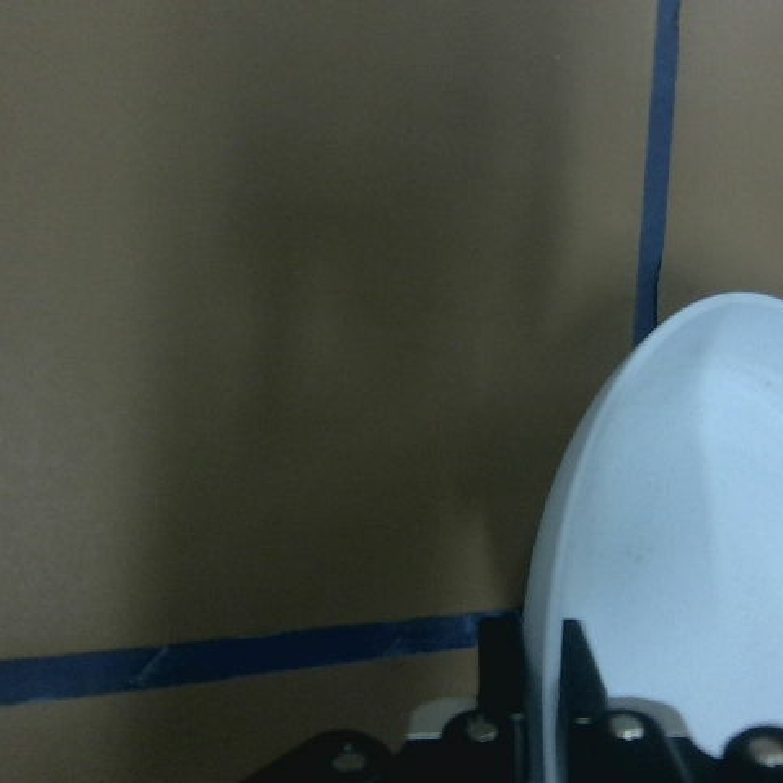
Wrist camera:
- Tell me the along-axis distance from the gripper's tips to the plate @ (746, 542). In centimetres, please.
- approx. 7.4 centimetres
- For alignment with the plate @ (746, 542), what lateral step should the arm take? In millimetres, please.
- 71 millimetres to the right
